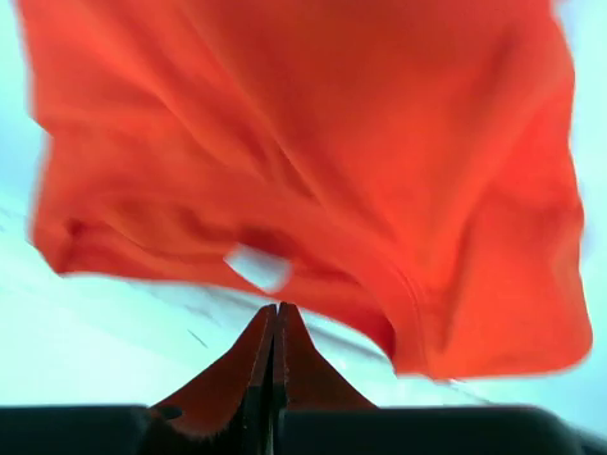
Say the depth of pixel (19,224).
about 33.3cm
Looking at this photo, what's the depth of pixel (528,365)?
about 20.7cm
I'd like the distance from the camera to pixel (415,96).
about 18.2cm
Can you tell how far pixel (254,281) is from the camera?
about 23.1cm
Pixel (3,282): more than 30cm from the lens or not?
yes
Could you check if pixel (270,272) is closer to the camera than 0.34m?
yes
